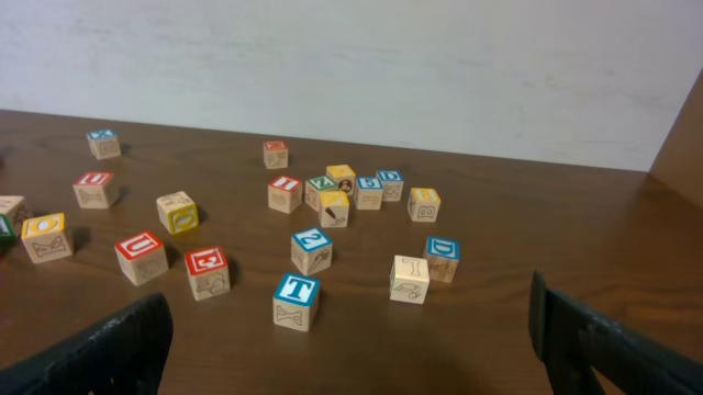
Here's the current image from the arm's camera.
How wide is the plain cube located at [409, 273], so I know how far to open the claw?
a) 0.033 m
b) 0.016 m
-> a
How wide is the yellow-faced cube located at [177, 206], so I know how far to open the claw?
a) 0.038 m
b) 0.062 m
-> a
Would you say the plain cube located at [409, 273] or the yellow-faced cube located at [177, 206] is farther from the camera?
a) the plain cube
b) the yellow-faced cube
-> b
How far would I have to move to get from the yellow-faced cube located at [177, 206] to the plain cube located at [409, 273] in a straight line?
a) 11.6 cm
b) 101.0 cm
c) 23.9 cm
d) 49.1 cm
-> c
